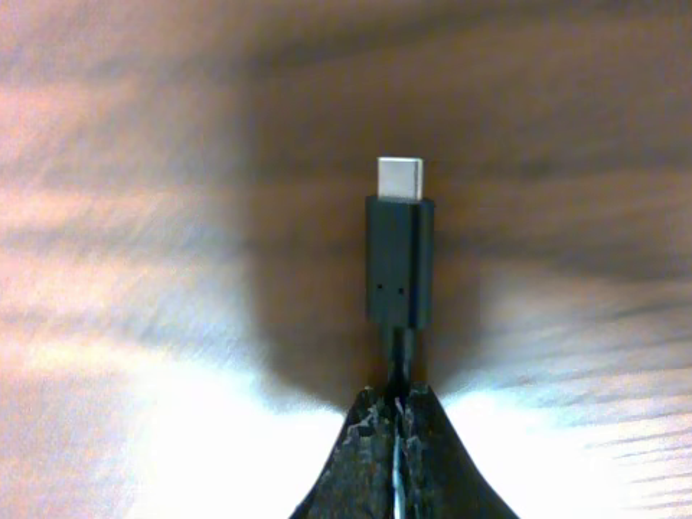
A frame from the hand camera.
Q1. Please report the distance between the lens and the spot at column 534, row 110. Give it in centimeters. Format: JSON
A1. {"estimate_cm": 7.7}

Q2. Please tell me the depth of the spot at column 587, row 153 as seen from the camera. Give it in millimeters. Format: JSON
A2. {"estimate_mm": 78}

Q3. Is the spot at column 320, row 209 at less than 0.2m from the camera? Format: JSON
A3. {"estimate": true}

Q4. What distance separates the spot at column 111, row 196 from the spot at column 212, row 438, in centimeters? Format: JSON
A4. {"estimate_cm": 5.5}

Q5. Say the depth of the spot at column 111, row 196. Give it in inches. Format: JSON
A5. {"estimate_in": 3.6}

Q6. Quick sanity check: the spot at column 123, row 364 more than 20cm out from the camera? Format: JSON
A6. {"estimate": false}

